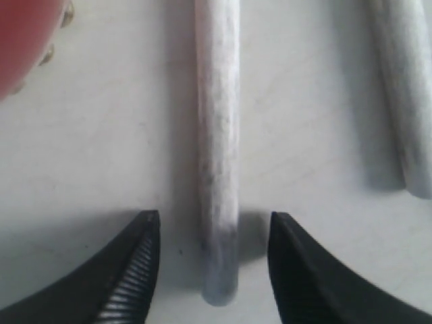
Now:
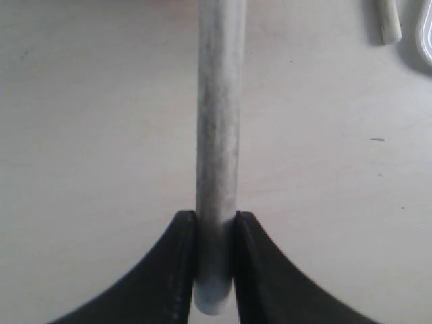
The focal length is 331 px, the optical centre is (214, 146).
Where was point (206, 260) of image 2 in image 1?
moved
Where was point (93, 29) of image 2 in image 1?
out of view
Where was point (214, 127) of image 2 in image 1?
moved
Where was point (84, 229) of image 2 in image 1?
out of view
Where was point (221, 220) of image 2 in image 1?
moved
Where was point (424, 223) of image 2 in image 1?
out of view
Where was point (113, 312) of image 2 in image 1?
on the gripper
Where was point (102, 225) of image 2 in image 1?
out of view
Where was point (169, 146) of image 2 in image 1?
out of view
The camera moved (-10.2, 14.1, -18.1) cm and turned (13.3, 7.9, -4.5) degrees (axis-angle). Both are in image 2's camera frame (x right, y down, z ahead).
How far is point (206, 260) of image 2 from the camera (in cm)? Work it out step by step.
Same point in image 1: it moved, so can't triangulate
Estimated depth ≈ 10.8 cm
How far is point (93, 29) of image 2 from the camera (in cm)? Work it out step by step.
Same point in image 1: out of view, so can't triangulate
Estimated depth ≈ 26.8 cm
